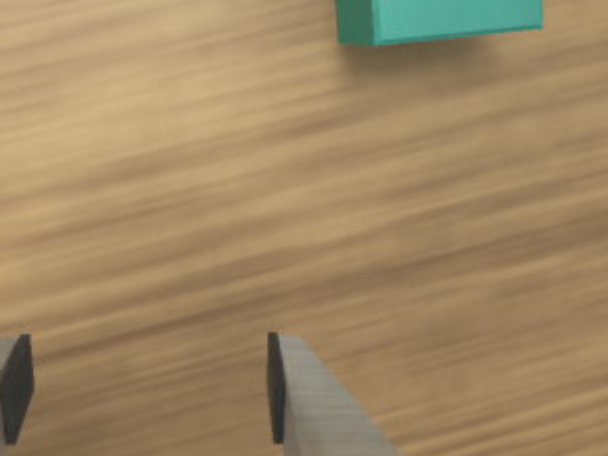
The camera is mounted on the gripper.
[INFO] pixel 380,307 depth from viewpoint: 27.2 centimetres
[INFO] true distance pixel 445,77 to pixel 95,394: 15.4 centimetres
[INFO] pixel 597,164 camera range: 27.7 centimetres
[INFO] 3D distance between pixel 597,164 and pixel 335,215: 9.1 centimetres
[INFO] estimated depth of pixel 335,215: 26.0 centimetres
[INFO] pixel 182,44 z distance from camera: 23.4 centimetres
